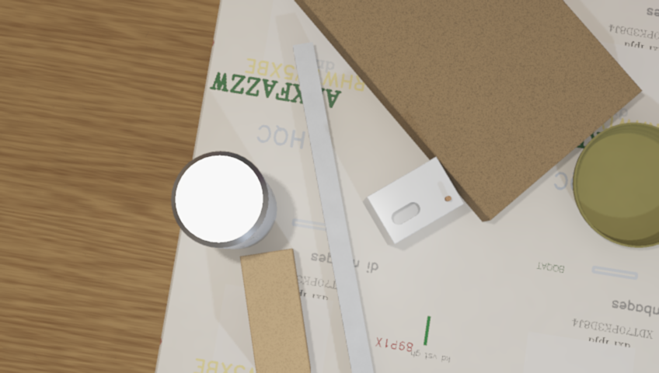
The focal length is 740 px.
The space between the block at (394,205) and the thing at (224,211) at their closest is 7 cm.
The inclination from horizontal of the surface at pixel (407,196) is 0 degrees.
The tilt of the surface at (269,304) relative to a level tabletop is 0 degrees.
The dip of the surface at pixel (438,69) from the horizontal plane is 0 degrees.
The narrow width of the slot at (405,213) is 1 cm.
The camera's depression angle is 85 degrees.
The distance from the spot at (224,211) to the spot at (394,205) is 14 cm.
